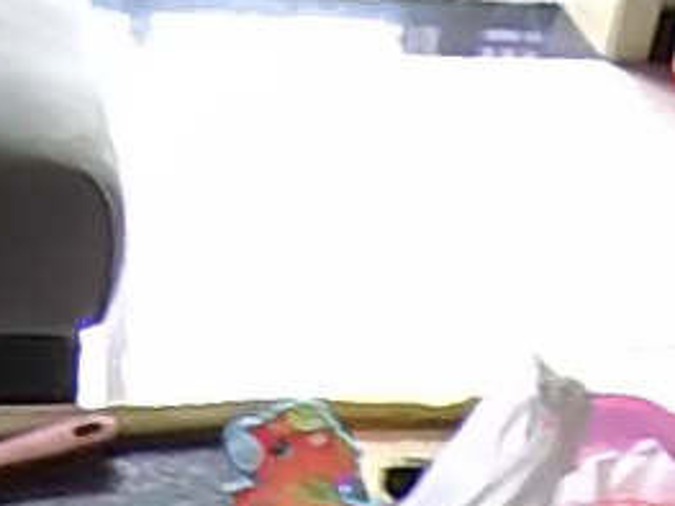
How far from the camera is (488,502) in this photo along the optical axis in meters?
0.614

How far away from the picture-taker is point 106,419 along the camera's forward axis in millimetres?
930

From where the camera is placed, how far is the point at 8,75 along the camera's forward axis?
132.3 cm

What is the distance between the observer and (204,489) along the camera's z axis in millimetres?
901

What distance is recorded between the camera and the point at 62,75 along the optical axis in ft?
4.418

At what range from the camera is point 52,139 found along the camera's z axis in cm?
127.7

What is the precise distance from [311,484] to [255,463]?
33mm

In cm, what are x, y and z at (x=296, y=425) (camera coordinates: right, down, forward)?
(-2.2, 9.1, 79.3)

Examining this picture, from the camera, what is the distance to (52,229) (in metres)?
1.282

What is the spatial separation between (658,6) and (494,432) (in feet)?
6.561

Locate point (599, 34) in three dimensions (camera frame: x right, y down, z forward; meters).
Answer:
(0.498, -0.414, 2.892)

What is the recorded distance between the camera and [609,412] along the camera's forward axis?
96.1 centimetres

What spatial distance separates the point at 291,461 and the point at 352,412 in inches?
6.60

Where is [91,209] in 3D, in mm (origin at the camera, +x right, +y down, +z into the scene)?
(-208, -37, 1276)

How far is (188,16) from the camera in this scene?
2639 millimetres
